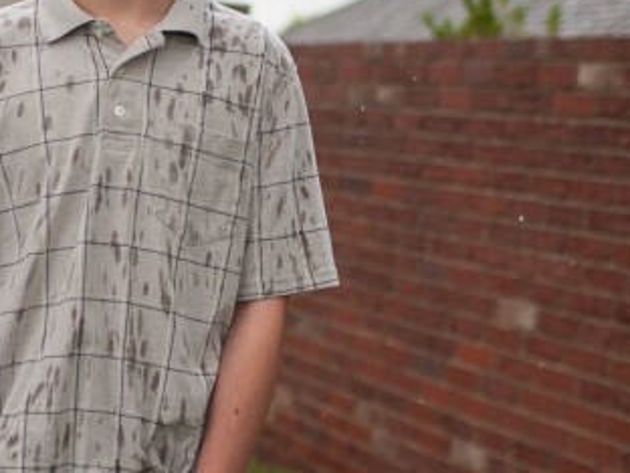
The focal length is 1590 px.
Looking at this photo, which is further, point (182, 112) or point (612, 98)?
point (612, 98)

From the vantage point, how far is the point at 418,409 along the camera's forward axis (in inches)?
243

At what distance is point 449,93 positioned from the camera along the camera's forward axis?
6.08 meters

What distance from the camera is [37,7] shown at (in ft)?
7.28

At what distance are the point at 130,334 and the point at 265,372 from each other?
0.20 meters

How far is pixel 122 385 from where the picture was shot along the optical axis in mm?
2128

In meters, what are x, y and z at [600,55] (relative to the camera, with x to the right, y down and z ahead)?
(0.91, -0.58, 5.28)

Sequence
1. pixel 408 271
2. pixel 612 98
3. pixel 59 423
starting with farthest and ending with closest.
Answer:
1. pixel 408 271
2. pixel 612 98
3. pixel 59 423

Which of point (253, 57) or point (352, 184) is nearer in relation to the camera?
point (253, 57)

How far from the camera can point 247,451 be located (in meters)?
2.16

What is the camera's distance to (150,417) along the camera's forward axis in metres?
2.14

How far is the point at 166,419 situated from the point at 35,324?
0.22 meters

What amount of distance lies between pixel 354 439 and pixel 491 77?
167cm

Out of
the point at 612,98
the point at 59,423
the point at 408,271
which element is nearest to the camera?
the point at 59,423

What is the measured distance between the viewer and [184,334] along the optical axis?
218 cm

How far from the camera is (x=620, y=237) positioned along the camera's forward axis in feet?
16.9

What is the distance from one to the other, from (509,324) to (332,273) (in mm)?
3507

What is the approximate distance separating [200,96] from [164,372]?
1.26 ft

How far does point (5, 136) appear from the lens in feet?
7.13

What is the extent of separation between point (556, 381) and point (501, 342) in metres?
0.34

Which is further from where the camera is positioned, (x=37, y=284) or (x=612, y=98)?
(x=612, y=98)

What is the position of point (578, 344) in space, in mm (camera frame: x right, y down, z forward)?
(858, 355, 5351)

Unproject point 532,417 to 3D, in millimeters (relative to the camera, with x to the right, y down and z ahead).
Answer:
(736, 619, 5553)
